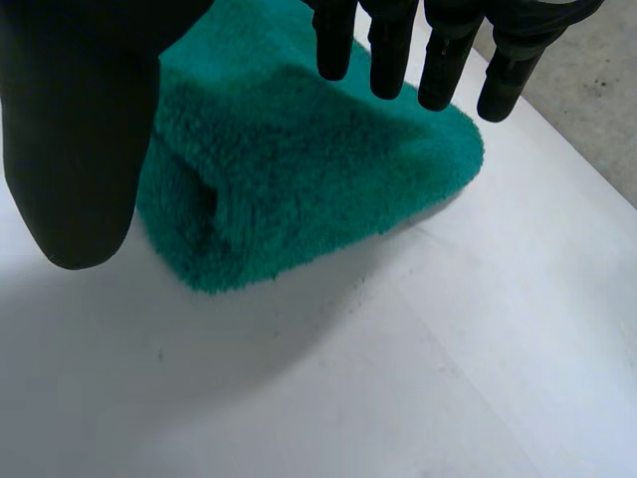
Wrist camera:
Comparing how far pixel (390,327) and pixel (216,412) are from the camera, the farther is pixel (390,327).
Along the optical axis, pixel (326,278) lies beyond pixel (202,358) by 4 cm.
Relative to the camera, pixel (581,229) sits at a depth of 35 cm.
The distance between the lens and pixel (469,113) is 38 cm.
The real-world distance between pixel (93,311) and pixel (326,278) is approximately 8 cm.
The 3D distance between pixel (202,358) and pixel (581,229) comes to 36 cm.
From where the picture was taken, pixel (93,311) is about 11 cm away.
From pixel (216,412) to pixel (390,327) it is 8 cm.
